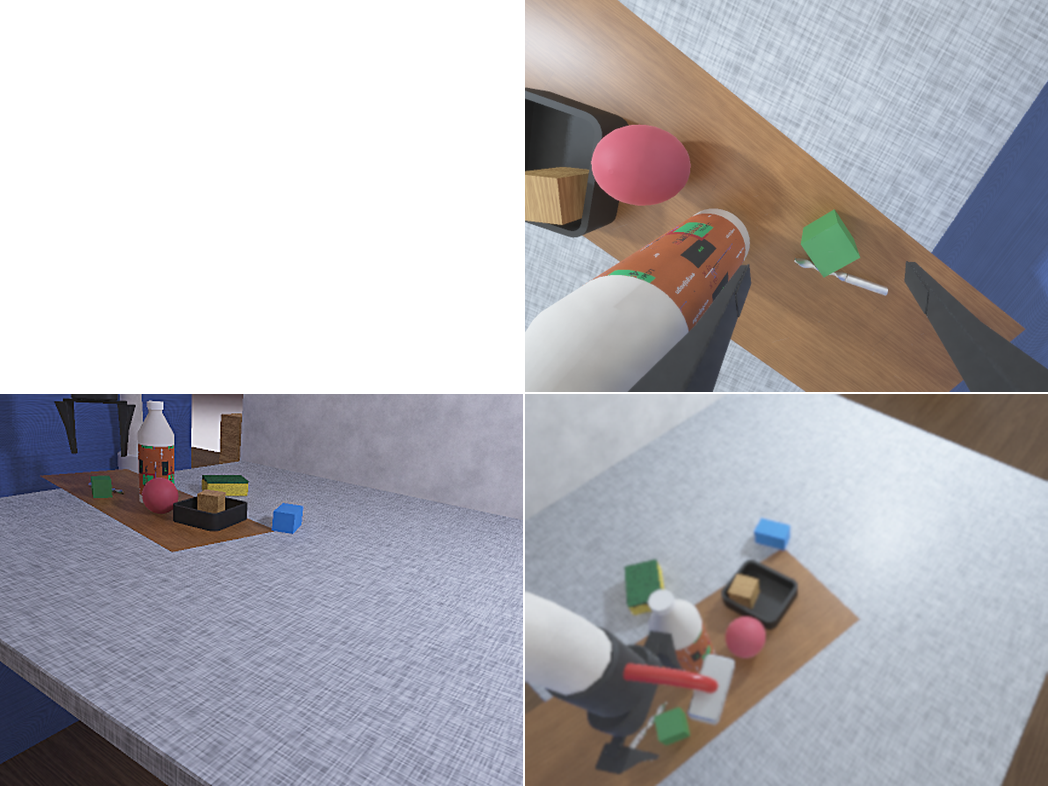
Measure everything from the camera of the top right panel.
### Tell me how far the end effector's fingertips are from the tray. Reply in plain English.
Roughly 27.1cm.

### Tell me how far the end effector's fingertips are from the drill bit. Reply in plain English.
Roughly 9.7cm.

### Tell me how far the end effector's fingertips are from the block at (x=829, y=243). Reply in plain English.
Roughly 4.8cm.

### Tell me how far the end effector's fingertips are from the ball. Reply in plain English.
Roughly 14.9cm.

